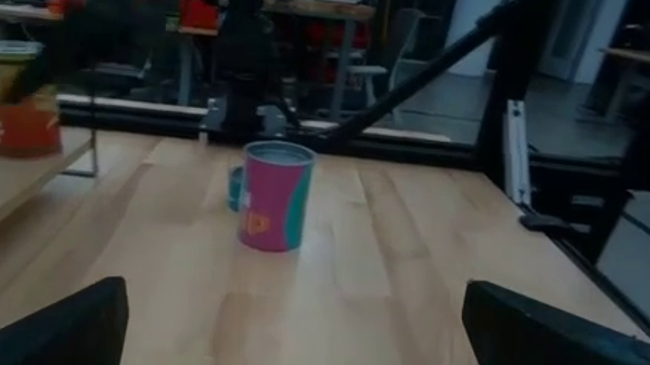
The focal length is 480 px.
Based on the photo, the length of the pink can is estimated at 99 millimetres.
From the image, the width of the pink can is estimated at 55 millimetres.
